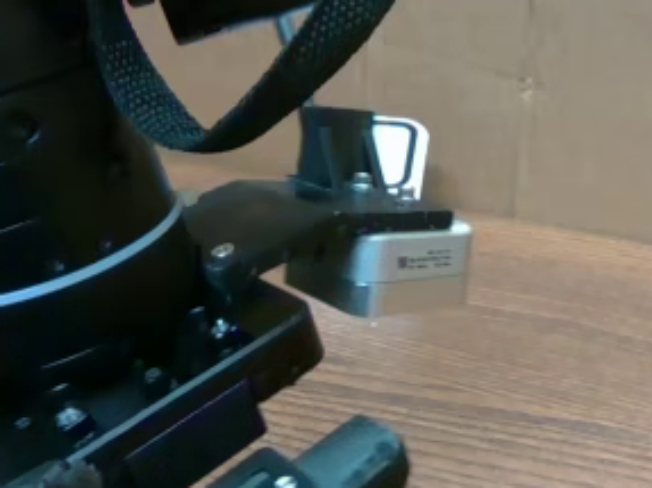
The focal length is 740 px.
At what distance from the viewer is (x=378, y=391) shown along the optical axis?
0.423m

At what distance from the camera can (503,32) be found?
1.918 feet

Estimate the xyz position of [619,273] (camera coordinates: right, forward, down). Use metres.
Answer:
(0.226, 0.540, 0.023)

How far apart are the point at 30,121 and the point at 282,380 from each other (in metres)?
0.069

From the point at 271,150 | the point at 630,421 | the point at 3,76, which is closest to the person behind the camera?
the point at 3,76

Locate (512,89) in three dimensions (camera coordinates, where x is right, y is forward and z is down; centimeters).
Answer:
(15.6, 59.9, -12.9)

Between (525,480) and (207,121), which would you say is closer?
(525,480)

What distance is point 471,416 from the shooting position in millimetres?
399

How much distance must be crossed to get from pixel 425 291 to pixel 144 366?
0.258ft

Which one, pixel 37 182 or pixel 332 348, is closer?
pixel 37 182

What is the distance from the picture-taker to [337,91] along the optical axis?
0.685 metres

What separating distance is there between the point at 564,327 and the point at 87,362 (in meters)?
0.379

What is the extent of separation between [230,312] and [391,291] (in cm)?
5.0

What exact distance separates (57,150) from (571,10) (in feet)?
1.636

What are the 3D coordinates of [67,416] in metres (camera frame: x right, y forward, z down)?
(-0.047, 0.149, 0.032)

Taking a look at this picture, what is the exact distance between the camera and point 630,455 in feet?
1.188

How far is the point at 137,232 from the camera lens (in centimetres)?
15.9

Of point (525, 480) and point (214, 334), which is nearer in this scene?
point (214, 334)

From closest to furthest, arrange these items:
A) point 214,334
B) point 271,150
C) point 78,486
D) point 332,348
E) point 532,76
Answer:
point 78,486 < point 214,334 < point 332,348 < point 532,76 < point 271,150

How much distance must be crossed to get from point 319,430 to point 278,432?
21 mm

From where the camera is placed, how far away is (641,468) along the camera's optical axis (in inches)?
13.90

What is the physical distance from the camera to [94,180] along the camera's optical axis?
0.151m

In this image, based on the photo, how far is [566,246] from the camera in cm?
58.5
